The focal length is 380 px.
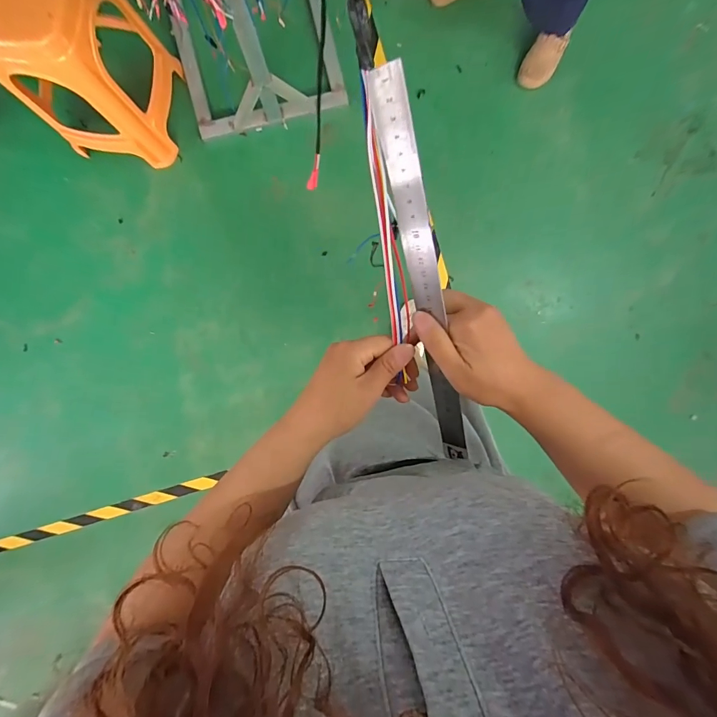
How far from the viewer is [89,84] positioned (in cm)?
94.7

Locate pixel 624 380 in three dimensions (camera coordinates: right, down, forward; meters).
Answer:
(0.972, 0.081, 1.389)

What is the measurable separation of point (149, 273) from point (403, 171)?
4.123ft

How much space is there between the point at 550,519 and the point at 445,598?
0.229 ft

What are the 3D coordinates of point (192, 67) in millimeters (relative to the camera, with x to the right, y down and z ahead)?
(-520, -910, 1186)

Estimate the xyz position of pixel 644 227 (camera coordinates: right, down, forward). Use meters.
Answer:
(0.969, -0.446, 1.287)

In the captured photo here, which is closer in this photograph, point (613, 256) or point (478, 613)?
point (478, 613)

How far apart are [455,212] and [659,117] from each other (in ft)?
2.355

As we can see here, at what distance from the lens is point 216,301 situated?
127.9 cm

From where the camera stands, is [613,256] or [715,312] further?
[613,256]

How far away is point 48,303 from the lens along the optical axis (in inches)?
49.92

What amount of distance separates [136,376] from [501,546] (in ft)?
4.504

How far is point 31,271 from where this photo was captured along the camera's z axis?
1.272m

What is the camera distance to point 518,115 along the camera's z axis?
123.1 cm

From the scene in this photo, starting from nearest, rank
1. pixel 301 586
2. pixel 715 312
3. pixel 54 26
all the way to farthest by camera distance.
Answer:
pixel 301 586 → pixel 54 26 → pixel 715 312

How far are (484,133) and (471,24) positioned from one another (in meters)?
0.316

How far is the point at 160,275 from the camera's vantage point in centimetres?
126.1

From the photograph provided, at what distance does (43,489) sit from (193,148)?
1.283 m

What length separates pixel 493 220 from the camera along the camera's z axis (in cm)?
129.2

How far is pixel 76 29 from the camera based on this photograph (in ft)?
2.752

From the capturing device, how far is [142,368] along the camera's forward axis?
4.198 ft

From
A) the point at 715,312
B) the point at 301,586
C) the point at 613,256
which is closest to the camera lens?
the point at 301,586
